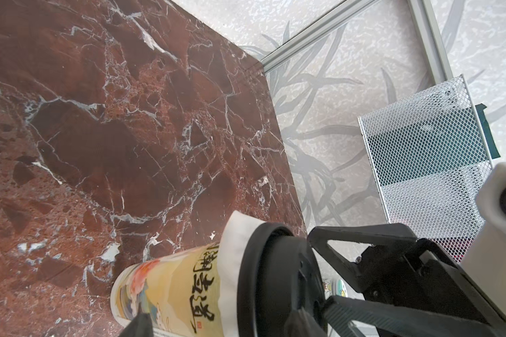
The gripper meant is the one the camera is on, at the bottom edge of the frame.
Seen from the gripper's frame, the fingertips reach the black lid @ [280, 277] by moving 30 mm to the right, 1 mm up and 23 mm forward.
